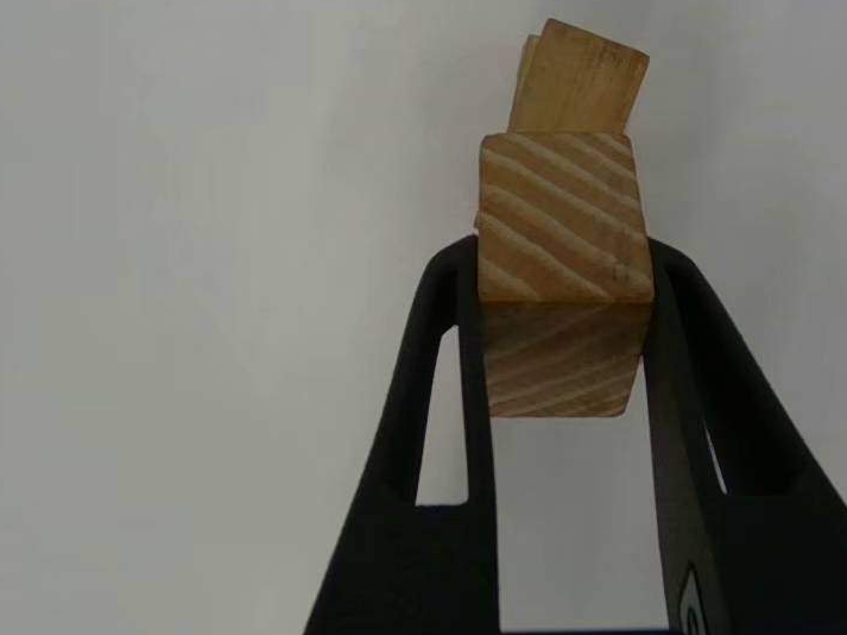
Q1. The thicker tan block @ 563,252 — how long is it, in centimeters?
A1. 4.7 cm

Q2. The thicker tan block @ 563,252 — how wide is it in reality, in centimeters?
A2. 2.5 cm

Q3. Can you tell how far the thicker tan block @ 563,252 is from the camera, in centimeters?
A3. 11.3 cm

